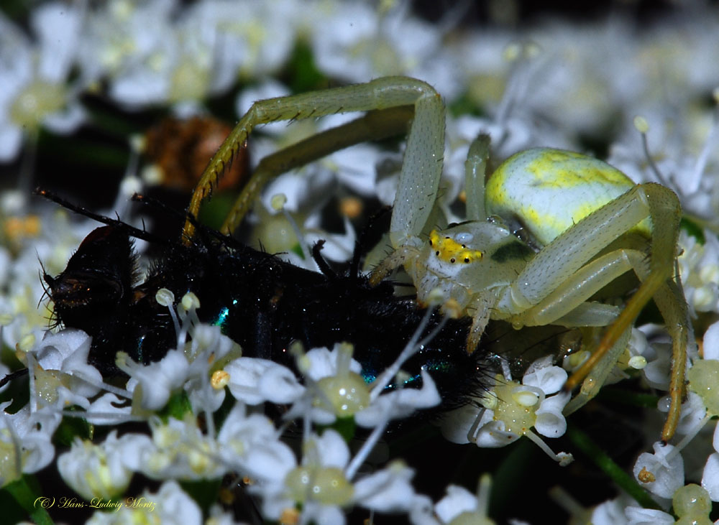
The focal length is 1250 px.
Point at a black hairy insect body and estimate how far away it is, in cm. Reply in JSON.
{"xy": [252, 310], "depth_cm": 3.1}
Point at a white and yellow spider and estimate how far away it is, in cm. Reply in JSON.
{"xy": [487, 245], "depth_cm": 3.4}
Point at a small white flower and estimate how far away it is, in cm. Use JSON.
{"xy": [102, 465], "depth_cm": 3.0}
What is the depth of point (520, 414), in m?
0.032
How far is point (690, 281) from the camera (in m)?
0.035
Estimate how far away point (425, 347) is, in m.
0.031
